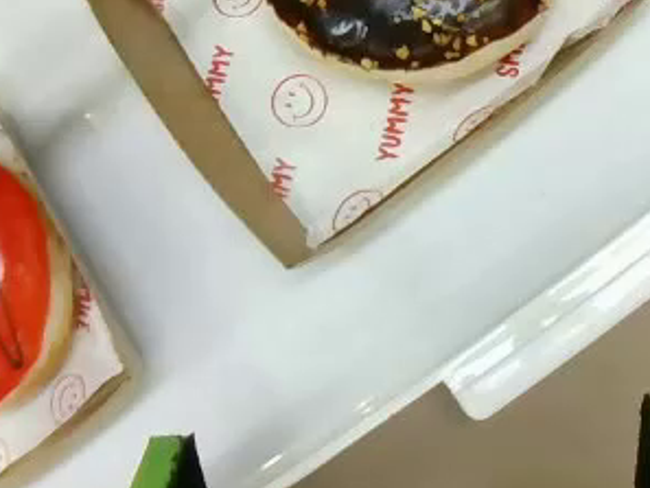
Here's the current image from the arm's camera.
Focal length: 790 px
Depth check: is pixel column 543, row 217 in front of pixel column 22, row 430 from the camera's point of view? Yes
Say the depth of pixel column 486, row 12. (Unit: inches) 8.1 inches
Quick one: depth of pixel column 412, row 320? (Unit: inches) 9.3 inches
How far back from the lens is pixel column 154, row 425? (Unit: inches) 10.0 inches
For this image, determine the depth of pixel column 425, row 408. (Unit: inches) 9.4 inches
Let me know the depth of pixel column 300, row 412. (Unit: inches) 9.5 inches
